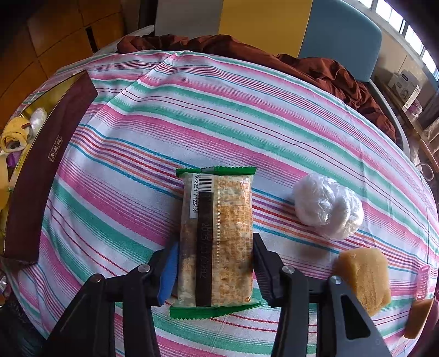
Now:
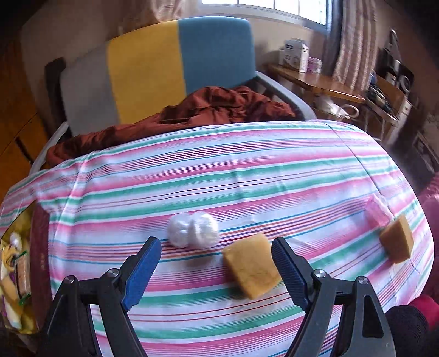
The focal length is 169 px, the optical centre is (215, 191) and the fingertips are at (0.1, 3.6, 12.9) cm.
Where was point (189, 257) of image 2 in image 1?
[303, 240]
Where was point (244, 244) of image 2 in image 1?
[370, 258]
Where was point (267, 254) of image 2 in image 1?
[384, 279]
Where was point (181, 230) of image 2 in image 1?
[326, 202]
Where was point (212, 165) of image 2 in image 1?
[343, 140]
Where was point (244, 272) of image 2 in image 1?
[362, 291]
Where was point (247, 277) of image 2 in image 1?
[362, 300]
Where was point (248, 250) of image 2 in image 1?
[372, 266]
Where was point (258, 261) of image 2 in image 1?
[376, 284]
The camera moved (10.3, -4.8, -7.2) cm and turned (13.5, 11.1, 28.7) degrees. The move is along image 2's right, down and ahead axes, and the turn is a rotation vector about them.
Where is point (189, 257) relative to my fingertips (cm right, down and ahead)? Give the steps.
Same point in image 1: (303, 240)
Lens distortion: too large to triangulate
Depth by eye ≈ 20.3 cm
Right of the camera ≈ -3.4 cm
Down from the camera ≈ 8.4 cm
From the fingertips = (right, down, depth) - fingertips = (-3.4, 8.4, 20.3) - (0.1, 3.6, 12.9) = (-3.5, 4.8, 7.4) cm
Between the fingers? no
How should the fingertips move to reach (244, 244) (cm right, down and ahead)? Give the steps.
Same point in image 1: (370, 258)
Lens distortion: too large to triangulate
Depth by eye ≈ 18.4 cm
Right of the camera ≈ 3.2 cm
Down from the camera ≈ 6.1 cm
From the fingertips = (right, down, depth) - fingertips = (3.2, 6.1, 18.4) - (0.1, 3.6, 12.9) = (3.1, 2.5, 5.5) cm
Between the fingers? no
